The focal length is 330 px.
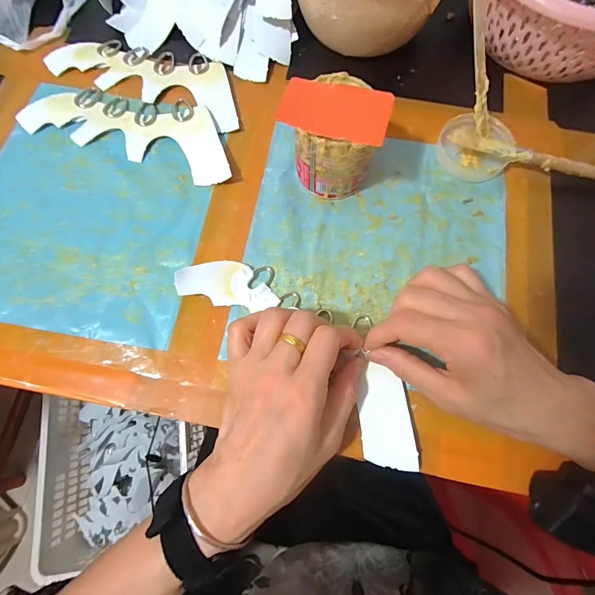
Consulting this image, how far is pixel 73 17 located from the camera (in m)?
0.37

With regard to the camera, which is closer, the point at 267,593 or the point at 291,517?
the point at 267,593

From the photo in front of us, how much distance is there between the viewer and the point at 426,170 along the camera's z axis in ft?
1.02

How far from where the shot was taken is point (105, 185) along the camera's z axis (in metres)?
0.31

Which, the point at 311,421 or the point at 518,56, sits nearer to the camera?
the point at 311,421

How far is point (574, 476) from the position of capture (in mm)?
219

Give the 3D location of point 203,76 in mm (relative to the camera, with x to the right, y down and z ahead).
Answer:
(-98, -229, 345)

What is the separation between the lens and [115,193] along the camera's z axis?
312 mm

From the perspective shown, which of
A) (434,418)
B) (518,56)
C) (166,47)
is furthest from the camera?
(166,47)

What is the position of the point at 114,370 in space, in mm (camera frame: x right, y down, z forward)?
(-149, 60, 270)

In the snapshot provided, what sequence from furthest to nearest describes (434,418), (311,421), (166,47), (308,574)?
(166,47), (308,574), (434,418), (311,421)

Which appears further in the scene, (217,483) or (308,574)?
(308,574)

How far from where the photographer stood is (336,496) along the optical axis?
1.284 feet

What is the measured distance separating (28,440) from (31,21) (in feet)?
3.08

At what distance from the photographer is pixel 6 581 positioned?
828 mm

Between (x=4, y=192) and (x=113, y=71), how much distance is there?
0.17m

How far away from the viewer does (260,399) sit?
0.679 ft

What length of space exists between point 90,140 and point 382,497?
0.50 meters

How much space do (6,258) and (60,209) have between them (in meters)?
0.06

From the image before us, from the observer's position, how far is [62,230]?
30.3 cm

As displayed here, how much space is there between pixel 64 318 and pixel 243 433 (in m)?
0.19

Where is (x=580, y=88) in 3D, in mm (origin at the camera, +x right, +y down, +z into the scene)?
(352, -260, 413)

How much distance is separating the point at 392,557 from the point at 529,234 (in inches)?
13.28
